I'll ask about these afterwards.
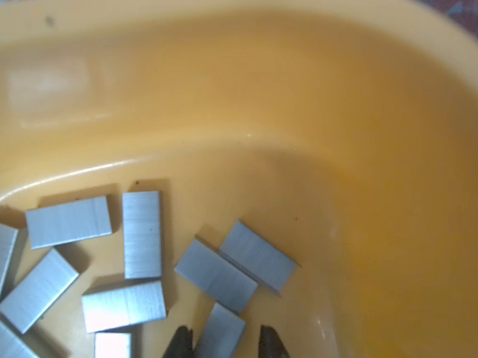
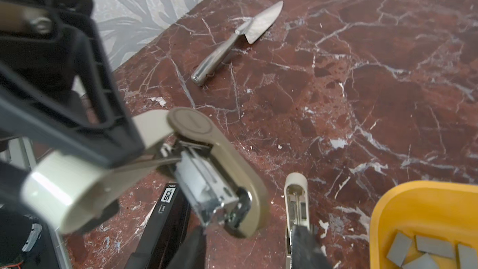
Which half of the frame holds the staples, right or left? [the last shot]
right
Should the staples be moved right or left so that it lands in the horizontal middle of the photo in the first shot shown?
right
